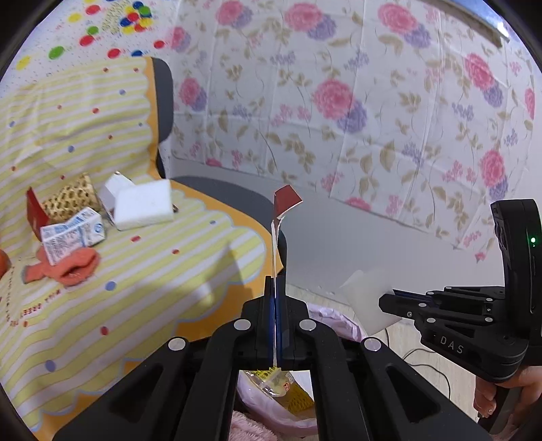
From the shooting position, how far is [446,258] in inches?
19.26

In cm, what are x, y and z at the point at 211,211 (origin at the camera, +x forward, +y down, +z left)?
(33.6, -3.3, 10.1)

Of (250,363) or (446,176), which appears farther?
(446,176)

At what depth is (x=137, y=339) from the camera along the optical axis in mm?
154

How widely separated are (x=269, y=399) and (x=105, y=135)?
0.614 meters

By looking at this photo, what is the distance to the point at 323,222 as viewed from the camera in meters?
0.629

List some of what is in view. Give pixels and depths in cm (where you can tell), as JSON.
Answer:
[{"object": "orange sock", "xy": [72, 268]}, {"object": "patterned wrapper", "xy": [71, 196]}, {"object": "white foam block", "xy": [142, 205], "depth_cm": 28.0}, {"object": "yellow striped cloth", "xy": [152, 271], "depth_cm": 22.0}, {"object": "small carton", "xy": [72, 234]}]

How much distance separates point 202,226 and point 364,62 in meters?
0.527

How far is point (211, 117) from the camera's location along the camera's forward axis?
1.969 feet

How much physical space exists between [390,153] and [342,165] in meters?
0.136

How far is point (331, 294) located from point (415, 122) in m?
0.658

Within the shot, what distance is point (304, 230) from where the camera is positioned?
674 millimetres

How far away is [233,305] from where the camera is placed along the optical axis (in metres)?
0.233

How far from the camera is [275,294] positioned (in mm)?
100

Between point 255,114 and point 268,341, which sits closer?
point 268,341

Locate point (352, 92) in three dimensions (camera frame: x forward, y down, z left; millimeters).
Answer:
(408, -344, -197)

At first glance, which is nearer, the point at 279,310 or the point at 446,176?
the point at 279,310

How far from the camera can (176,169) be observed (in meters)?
0.781
